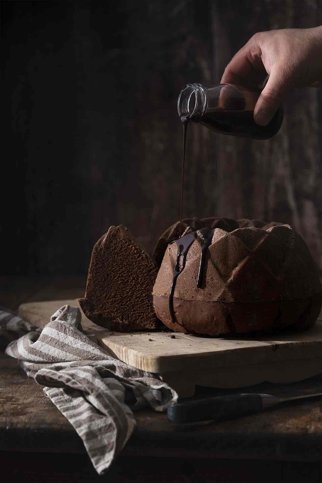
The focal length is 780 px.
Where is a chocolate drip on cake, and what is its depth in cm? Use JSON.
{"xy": [179, 265], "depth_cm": 78.7}
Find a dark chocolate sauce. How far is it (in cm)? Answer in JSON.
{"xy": [185, 125], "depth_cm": 82.4}
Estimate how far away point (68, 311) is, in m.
0.82
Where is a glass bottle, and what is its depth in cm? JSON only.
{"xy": [226, 110], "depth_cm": 82.6}
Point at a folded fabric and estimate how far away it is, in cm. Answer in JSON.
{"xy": [85, 382], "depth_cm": 68.4}
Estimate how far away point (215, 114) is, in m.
0.83
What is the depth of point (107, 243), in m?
0.86
